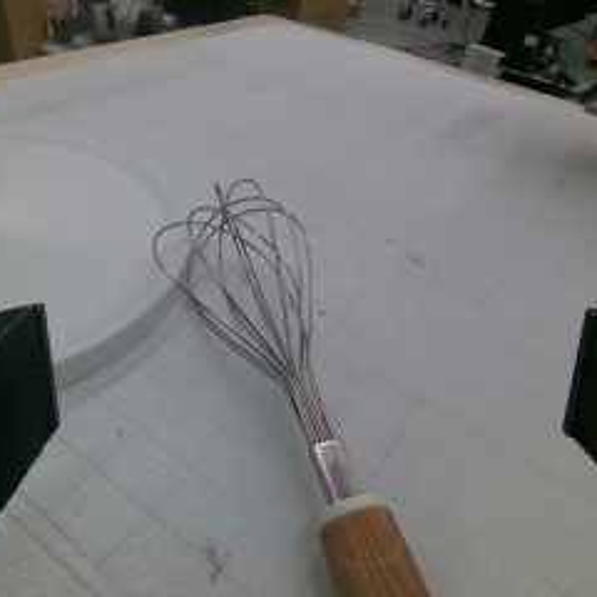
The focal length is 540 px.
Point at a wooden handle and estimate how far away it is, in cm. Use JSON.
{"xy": [371, 565], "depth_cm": 13.6}
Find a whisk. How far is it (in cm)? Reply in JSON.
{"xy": [240, 267], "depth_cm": 26.5}
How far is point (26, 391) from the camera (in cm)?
8.1
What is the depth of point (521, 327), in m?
0.257
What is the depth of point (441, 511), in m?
0.173
